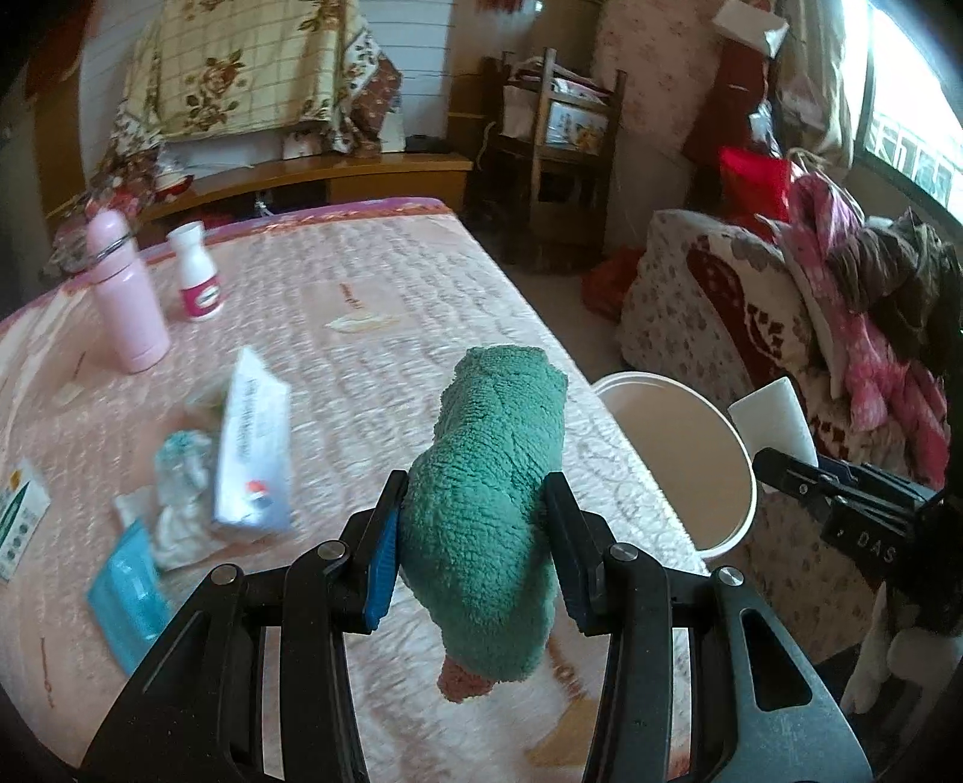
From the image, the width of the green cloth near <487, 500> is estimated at 4 centimetres.
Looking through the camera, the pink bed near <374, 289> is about 40 centimetres away.
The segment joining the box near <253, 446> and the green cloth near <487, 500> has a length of 17 centimetres.
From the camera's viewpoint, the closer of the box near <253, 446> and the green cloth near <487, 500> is the green cloth.
